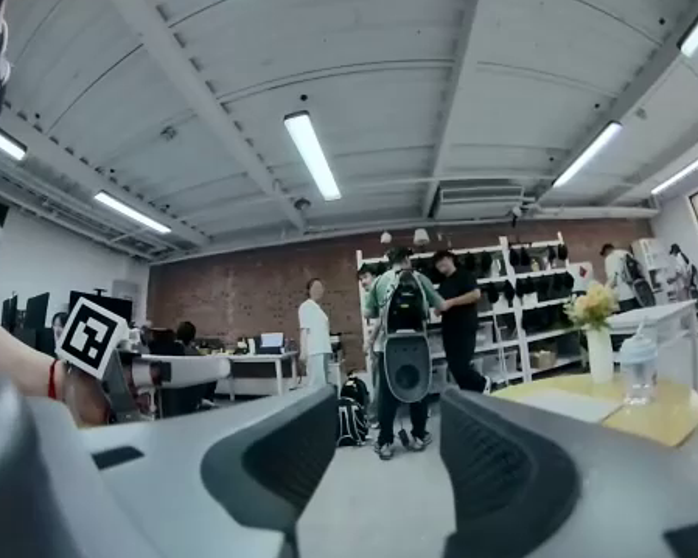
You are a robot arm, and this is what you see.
**What's the depth to point column 425, row 314? Round it. Write numbers in words.**
One hundred sixty-one centimetres.

**Tell me the distance from the viewpoint to point column 392, row 442. Round it. Write numbers in words.**
One hundred fifty-six centimetres.

**In three-dimensional space, how far apart are point column 378, row 162 and point column 392, row 442? Round it. Write numbers in words.**
Two hundred eighty-six centimetres.

**What is the Euclidean distance between point column 280, row 181 and point column 355, row 373? Round it. Write numbers in words.**
Two hundred sixty-seven centimetres.

**What's the 3D distance point column 420, row 299 to point column 579, row 334? Round it. Write numbers in words.**
Two hundred eighty-eight centimetres.

**Is point column 420, row 299 farther from the camera than point column 579, row 334, or is it the other way around?**
Point column 579, row 334.

